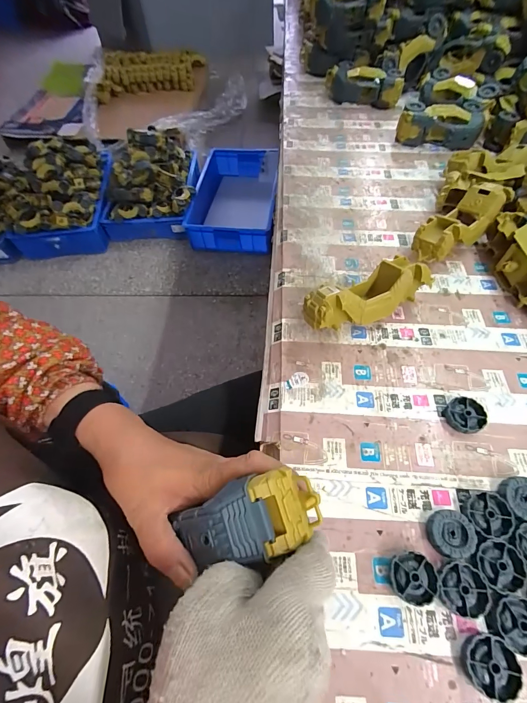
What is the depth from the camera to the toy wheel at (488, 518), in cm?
30.7
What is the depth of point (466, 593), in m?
0.279
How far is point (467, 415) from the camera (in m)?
0.354
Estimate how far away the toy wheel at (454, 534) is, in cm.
30.4
